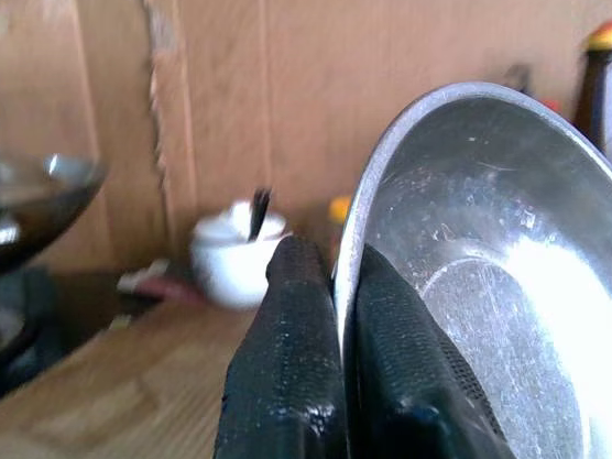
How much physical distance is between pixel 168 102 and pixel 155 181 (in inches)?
4.39

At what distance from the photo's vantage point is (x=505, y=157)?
15.4cm

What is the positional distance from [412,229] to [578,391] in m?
0.09

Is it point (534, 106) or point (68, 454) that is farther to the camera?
point (68, 454)

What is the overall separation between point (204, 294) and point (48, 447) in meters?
0.25

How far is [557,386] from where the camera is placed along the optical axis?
0.16 m

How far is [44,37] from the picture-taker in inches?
23.30

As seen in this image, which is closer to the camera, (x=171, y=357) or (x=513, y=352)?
(x=513, y=352)

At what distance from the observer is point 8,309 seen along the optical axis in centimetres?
45.8

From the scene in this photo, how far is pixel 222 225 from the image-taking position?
49.9 centimetres

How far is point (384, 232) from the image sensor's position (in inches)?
5.19

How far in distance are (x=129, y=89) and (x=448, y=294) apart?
0.58m

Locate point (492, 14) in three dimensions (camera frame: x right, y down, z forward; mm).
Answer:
(189, -218, 451)

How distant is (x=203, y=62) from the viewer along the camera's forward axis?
55.8 centimetres

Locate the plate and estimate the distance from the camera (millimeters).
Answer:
(510, 291), 163 millimeters

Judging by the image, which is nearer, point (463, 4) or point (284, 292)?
point (284, 292)

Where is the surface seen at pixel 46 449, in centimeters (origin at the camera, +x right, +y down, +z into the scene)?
(-16.9, 14.3, 28.6)

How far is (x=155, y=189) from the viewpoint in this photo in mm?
625
